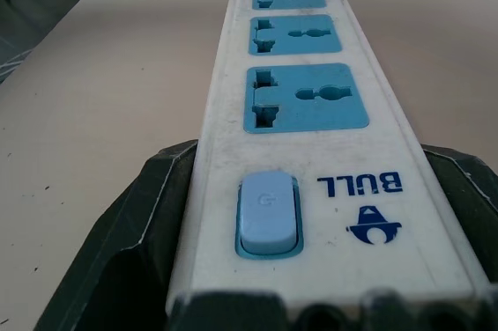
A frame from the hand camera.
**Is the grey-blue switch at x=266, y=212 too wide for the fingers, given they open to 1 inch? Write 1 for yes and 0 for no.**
0

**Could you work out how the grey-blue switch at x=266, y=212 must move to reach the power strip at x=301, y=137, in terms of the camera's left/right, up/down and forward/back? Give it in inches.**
right 0.3, up 0.5, forward 0.8

